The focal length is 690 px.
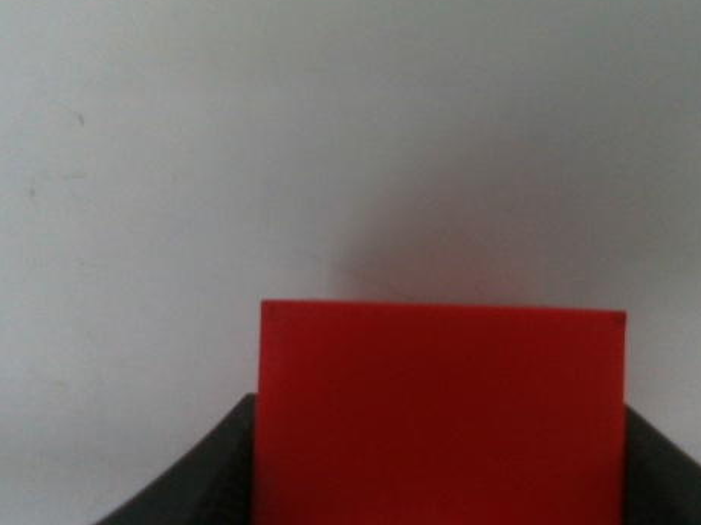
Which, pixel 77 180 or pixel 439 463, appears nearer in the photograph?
pixel 439 463

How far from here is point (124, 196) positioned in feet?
0.525

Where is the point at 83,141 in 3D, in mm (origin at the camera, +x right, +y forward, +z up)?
(-60, 161, 27)

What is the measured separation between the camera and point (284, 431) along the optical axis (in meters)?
0.099

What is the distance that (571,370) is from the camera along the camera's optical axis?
3.84 inches

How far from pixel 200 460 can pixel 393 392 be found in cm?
2.7

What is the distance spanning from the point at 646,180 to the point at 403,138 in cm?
5.2

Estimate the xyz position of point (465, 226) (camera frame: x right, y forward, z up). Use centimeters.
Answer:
(2.5, 14.9, 0.8)

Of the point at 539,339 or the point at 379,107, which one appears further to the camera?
the point at 379,107

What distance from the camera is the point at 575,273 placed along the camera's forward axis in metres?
0.147

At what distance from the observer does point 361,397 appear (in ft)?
0.323

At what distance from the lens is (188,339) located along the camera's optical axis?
16.1 centimetres

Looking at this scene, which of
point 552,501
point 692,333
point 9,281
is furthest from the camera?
point 9,281

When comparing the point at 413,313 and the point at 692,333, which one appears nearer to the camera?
the point at 413,313

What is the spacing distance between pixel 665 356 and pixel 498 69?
7.1 centimetres

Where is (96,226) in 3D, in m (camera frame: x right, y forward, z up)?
(-0.058, 0.162, 0.008)

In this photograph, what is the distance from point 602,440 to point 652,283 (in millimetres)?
58

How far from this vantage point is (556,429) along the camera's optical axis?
0.096 m

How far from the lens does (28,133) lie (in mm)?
163

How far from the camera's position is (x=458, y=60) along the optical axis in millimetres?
147

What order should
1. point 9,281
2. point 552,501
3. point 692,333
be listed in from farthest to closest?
point 9,281, point 692,333, point 552,501

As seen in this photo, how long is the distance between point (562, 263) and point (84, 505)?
0.125 m

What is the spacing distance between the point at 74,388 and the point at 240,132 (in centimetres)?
7.2
